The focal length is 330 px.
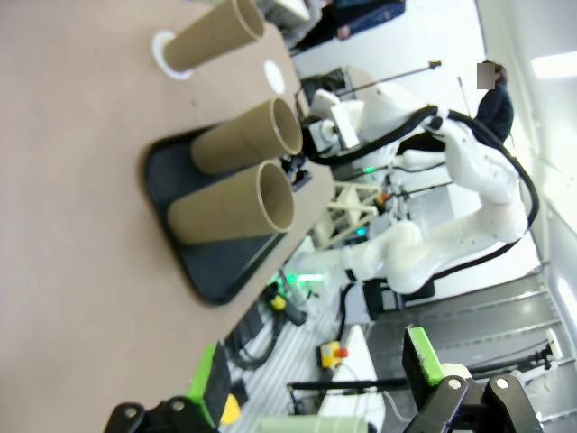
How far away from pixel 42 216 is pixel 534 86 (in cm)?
415.6

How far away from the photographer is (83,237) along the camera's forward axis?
312 mm

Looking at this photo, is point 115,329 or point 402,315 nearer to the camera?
point 115,329

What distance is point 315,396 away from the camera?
3.214ft

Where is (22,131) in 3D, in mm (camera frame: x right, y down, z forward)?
(-280, -96, 255)

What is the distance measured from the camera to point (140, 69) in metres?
0.42

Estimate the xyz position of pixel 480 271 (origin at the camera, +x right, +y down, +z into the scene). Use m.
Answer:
(2.126, 0.551, 3.227)

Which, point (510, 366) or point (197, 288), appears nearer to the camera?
point (197, 288)

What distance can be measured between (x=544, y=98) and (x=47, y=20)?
403.1 centimetres

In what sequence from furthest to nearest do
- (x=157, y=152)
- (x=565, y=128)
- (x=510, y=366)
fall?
1. (x=565, y=128)
2. (x=510, y=366)
3. (x=157, y=152)

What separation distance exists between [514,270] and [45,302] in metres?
3.94

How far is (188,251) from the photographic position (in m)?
0.46

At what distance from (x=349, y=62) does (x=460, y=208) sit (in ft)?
5.47

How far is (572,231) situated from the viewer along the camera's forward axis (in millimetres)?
2751

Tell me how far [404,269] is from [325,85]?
2580 mm

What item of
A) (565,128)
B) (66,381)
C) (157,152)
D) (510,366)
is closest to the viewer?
(66,381)

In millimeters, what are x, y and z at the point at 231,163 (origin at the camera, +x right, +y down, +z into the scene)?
(-87, -88, 486)

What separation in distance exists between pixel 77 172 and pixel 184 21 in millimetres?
391

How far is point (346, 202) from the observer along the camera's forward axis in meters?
2.11

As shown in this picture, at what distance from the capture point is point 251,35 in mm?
412

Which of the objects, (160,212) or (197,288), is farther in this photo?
(197,288)

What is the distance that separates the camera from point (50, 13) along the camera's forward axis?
0.901ft

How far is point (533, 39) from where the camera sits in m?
2.35
